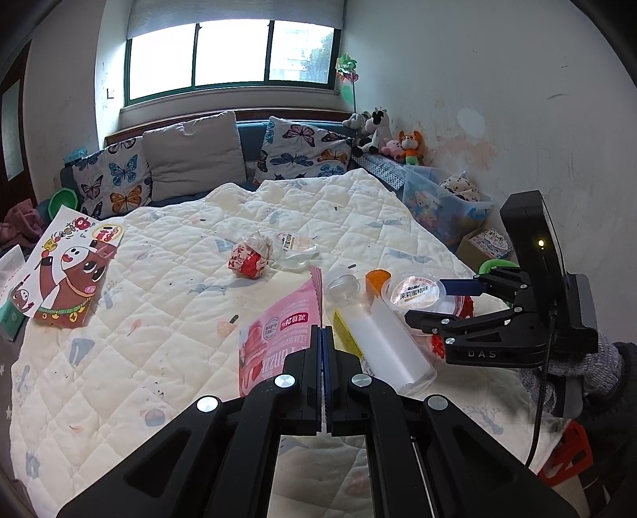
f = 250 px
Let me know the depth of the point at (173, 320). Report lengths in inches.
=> 9.9 in.
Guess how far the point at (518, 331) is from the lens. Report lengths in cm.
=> 11.9 cm.
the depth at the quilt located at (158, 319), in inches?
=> 9.8 in.
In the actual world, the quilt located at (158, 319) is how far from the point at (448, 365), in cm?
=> 34.7 cm.
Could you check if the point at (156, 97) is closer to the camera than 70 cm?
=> No.
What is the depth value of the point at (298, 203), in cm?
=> 49.8 cm.
